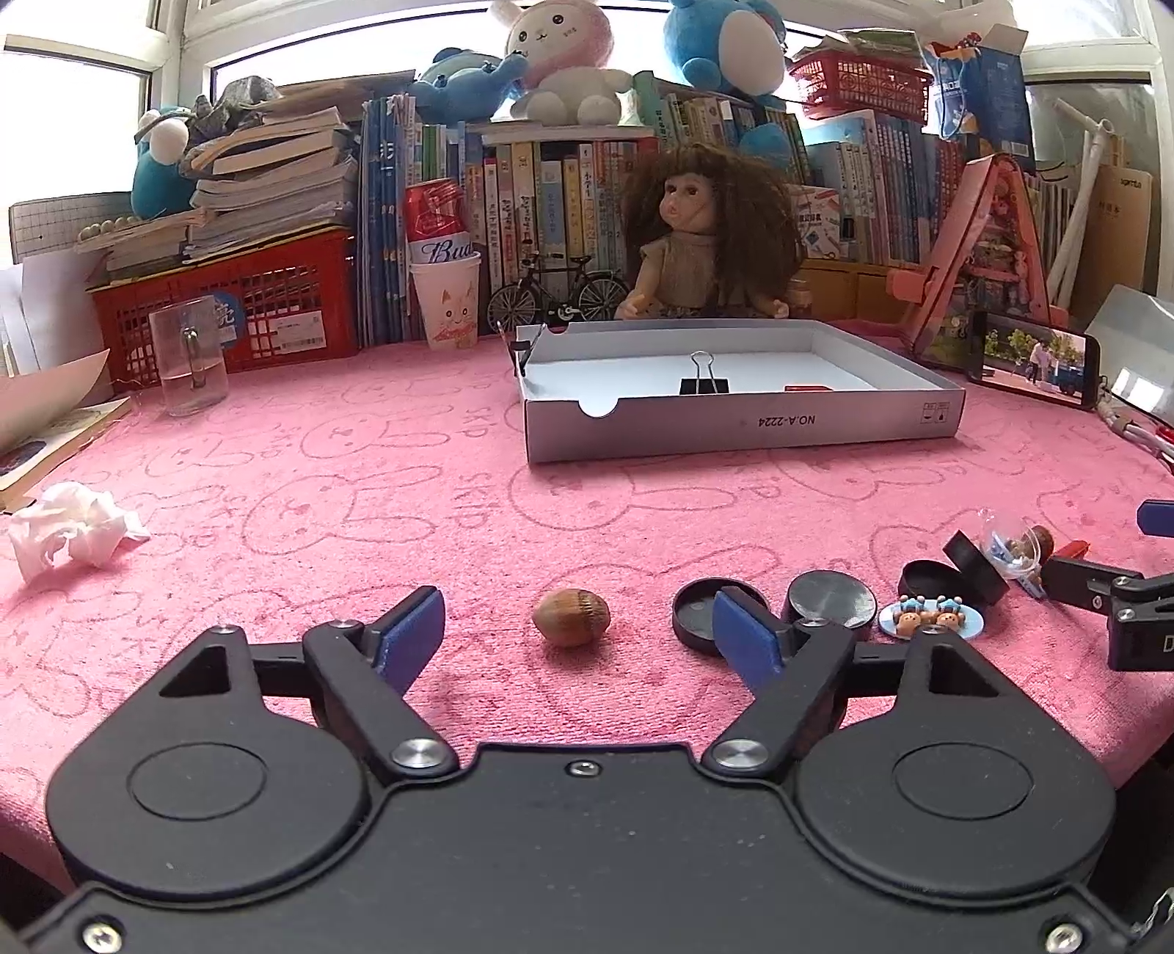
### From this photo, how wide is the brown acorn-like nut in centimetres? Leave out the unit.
2.4

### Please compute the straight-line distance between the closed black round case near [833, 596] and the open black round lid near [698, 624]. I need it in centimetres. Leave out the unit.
4.9

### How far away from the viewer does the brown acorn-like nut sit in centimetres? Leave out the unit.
16.3

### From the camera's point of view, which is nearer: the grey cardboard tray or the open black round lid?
open black round lid

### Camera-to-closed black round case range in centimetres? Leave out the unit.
17.2

